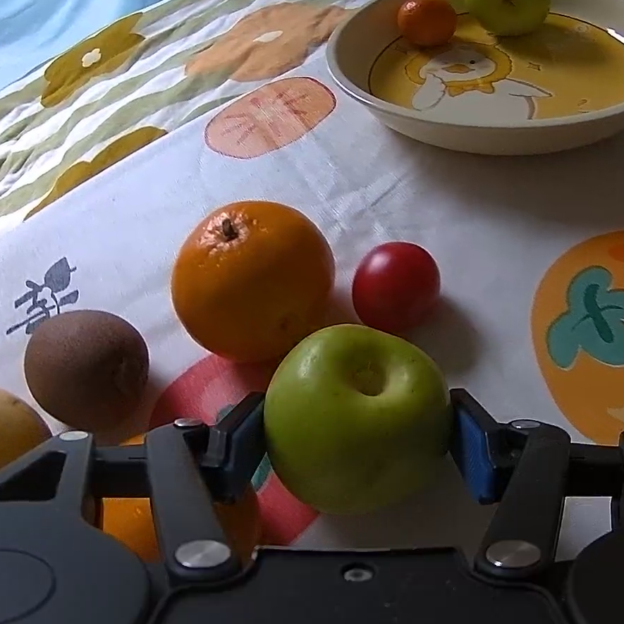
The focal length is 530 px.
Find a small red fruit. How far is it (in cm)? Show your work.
Pixel: (396, 283)
Edge pixels: (352, 287), (439, 287)
Size in the image = 439 − 352 = 87 px
Physical size ≈ 3.1 cm
Distance = focal length × physical size / size in the image = 530 × 3.1 / 87 = 18.9 cm
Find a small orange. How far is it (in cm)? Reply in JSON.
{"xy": [255, 267], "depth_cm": 17.0}
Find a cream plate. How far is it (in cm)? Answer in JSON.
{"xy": [580, 79], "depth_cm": 25.9}
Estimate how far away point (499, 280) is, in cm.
19.7
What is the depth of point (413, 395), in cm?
12.3
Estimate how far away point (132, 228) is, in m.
0.269
